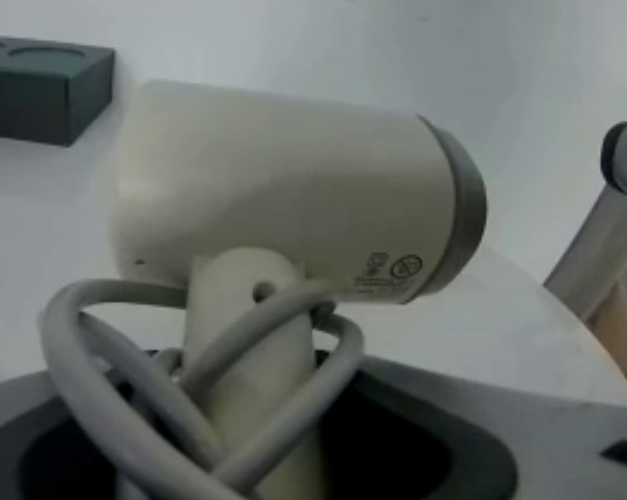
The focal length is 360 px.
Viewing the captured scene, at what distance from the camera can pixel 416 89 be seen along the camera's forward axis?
0.464 metres

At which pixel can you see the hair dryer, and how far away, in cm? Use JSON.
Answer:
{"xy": [294, 201], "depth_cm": 9.7}

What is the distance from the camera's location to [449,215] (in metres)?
0.112

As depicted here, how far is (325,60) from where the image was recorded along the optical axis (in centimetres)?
40.8

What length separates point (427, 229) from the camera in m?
0.111

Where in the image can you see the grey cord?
(163,403)

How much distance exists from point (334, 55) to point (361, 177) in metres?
0.376

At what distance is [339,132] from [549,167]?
69.4cm

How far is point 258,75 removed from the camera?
399 mm

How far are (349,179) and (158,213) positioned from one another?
5.3 cm

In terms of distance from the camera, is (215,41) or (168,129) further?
(215,41)

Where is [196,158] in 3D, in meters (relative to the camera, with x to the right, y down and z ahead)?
(-0.030, -0.024, 0.088)

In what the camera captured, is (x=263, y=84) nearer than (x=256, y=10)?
No

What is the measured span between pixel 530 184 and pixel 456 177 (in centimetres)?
64.7

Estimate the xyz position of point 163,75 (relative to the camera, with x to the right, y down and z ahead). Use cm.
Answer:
(-17.5, -20.8, 36.8)

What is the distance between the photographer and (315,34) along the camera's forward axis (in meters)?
0.386

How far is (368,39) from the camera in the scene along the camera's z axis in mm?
405

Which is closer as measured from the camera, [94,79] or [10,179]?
[10,179]

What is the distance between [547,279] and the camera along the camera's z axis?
0.885 meters
